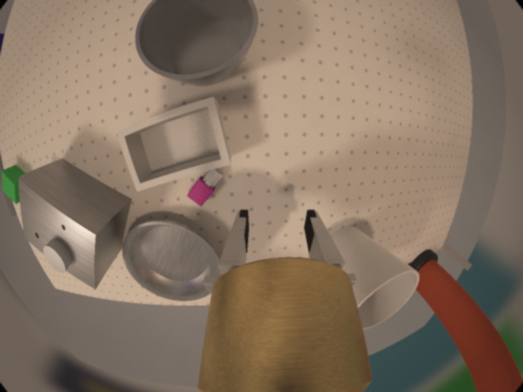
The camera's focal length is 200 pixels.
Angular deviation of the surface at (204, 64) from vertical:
90 degrees
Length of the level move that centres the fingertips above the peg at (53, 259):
0.21 m
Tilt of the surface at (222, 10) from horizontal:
84 degrees
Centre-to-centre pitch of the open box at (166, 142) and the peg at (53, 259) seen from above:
0.15 m
